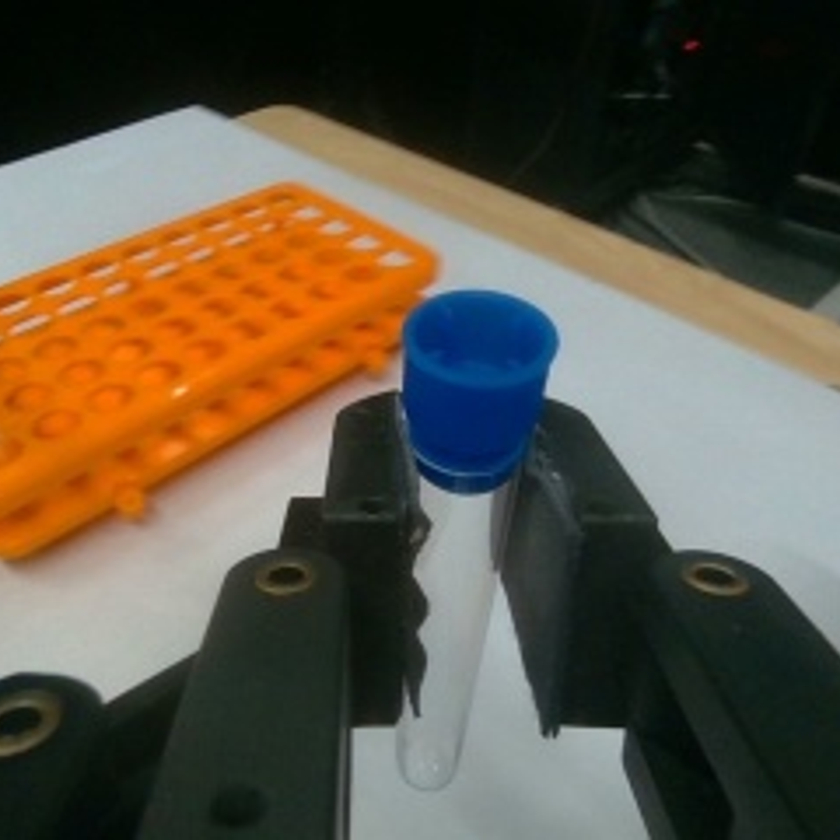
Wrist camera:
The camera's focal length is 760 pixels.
Is the blue cap seen at (477, 334) less than 3 centimetres wide?
=> yes
The blue cap seen at (477, 334) is the destination. Which way should the orange rack seen at (162, 341) be pushed: left or right?
=> right
Which way, closer to the camera or farther from it, must the blue cap seen at (477, 334) be carried to arrive at the orange rack seen at (162, 341)?
=> farther
